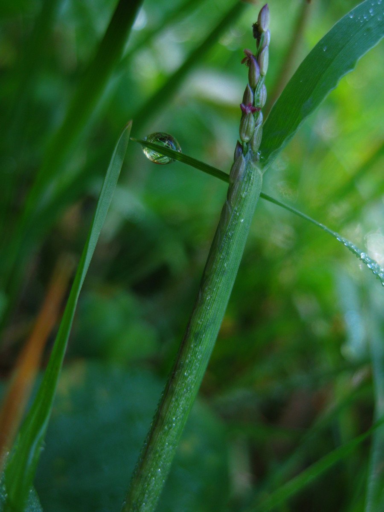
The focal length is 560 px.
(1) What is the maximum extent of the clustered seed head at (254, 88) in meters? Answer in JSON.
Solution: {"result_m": 0.014}
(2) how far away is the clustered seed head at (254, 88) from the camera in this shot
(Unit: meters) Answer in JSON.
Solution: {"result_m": 0.053}
